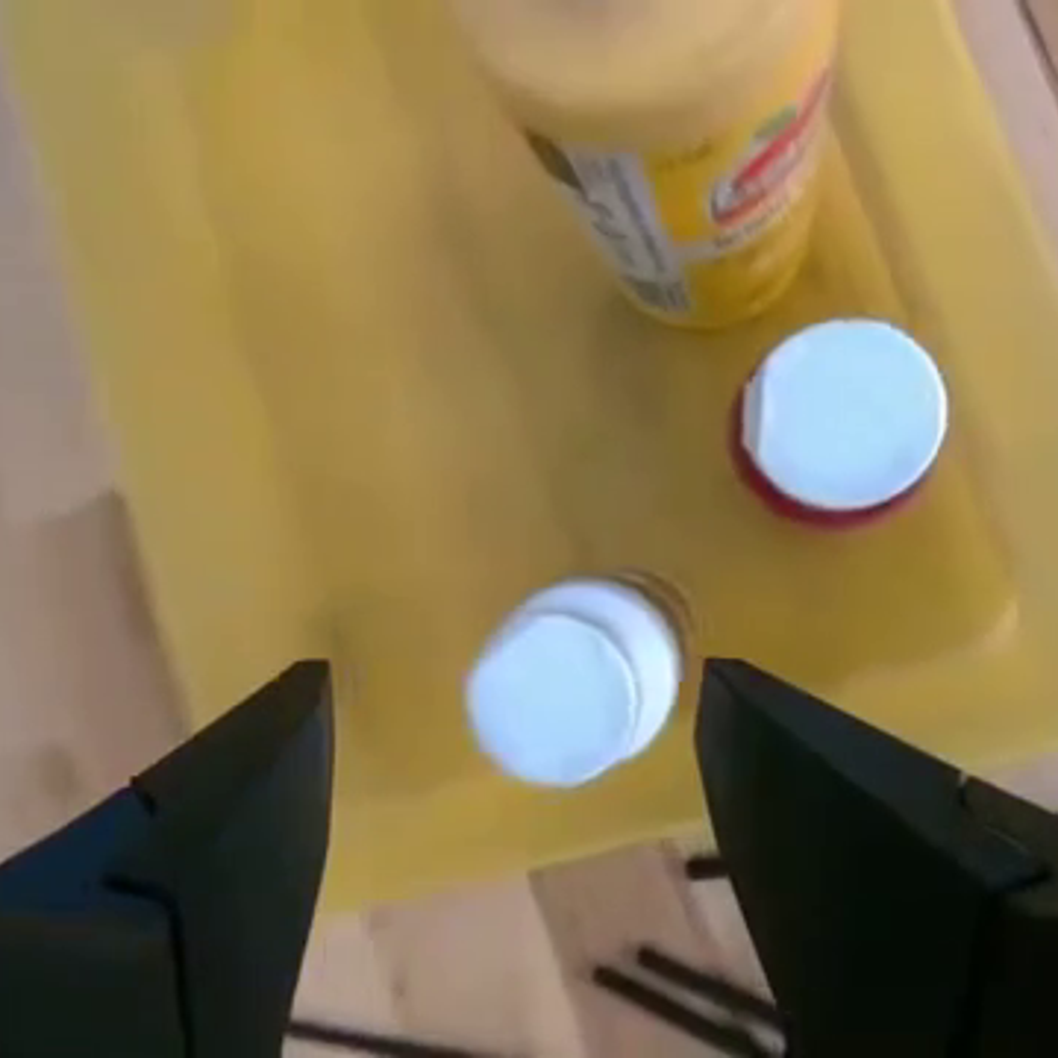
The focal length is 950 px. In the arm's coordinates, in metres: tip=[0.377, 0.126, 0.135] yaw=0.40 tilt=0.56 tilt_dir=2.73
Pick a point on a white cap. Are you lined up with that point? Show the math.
White cap: pixel (574, 680)
Spot straight below the gripper: (618, 658)
Error right in the picture ~ -0.007 m
Error up in the picture ~ -0.003 m
Picture right, in the arm's axes = (cos(yaw), sin(yaw)) = (cos(0.40), sin(0.40)) = (0.921, 0.389)
Picture up, in the arm's axes = (-sin(yaw), cos(yaw)) = (-0.389, 0.921)
Move = error right * picture right + error up * picture up = -0.007 * (0.921, 0.389) + (-0.003) * (-0.389, 0.921) = (-0.005, -0.005) m
Target = tip + move = (0.377, 0.126) + (-0.005, -0.005) = (0.372, 0.121) m
Distance to move = sqrt((-0.005)**2 + (-0.005)**2) = 0.007 m
Lined up (within 0.02 m)? 0.007 < 0.02, so yes
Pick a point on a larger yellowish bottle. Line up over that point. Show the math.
Larger yellowish bottle: pixel (665, 92)
Spot straight below the gripper: (618, 658)
Error right in the picture ~ 0.015 m
Error up in the picture ~ 0.071 m
Picture right, in the arm's axes = (cos(yaw), sin(yaw)) = (cos(0.40), sin(0.40)) = (0.921, 0.389)
Picture up, in the arm's axes = (-sin(yaw), cos(yaw)) = (-0.389, 0.921)
Move = error right * picture right + error up * picture up = 0.015 * (0.921, 0.389) + 0.071 * (-0.389, 0.921) = (-0.014, 0.071) m
Target = tip + move = (0.377, 0.126) + (-0.014, 0.071) = (0.363, 0.197) m
Distance to move = sqrt((-0.014)**2 + 0.071**2) = 0.072 m
Lined up to begin with (within 0.02 m)? 0.072 >= 0.02, so no
